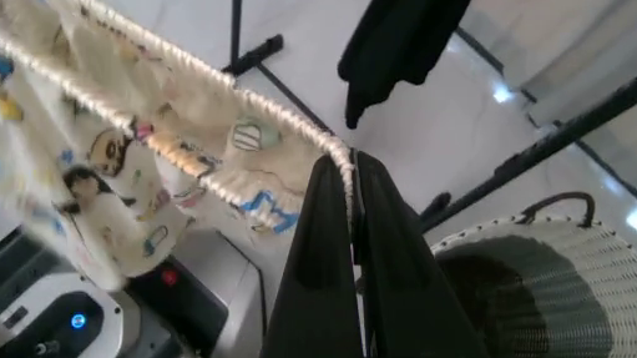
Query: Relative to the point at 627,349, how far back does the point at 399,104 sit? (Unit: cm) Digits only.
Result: 53.8
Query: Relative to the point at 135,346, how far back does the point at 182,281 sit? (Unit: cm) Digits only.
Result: 24.4
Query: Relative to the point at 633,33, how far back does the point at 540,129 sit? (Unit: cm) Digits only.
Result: 34.5
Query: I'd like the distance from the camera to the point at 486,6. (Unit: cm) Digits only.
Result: 141.0
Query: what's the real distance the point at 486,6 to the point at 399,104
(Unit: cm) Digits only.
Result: 48.5
